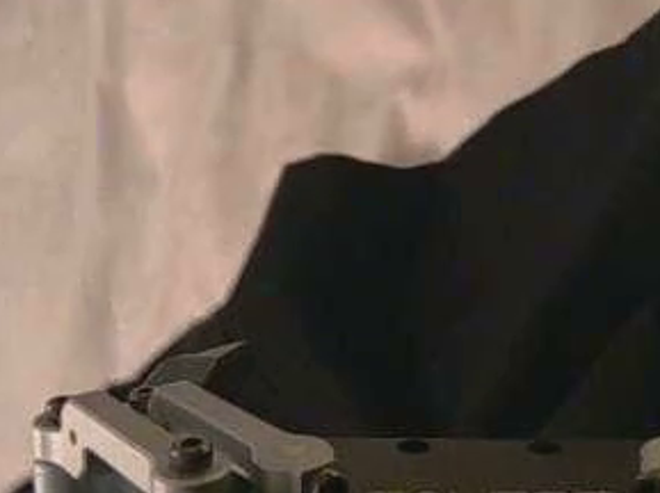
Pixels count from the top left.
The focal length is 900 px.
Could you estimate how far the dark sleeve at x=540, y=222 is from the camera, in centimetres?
25.5
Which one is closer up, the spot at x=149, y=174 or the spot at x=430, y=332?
spot at x=430, y=332
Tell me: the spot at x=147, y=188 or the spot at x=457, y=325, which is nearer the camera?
spot at x=457, y=325
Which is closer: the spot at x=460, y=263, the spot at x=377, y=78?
spot at x=460, y=263
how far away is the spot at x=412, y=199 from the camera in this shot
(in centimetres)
30.3
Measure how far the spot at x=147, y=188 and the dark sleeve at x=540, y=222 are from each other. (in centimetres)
31.6
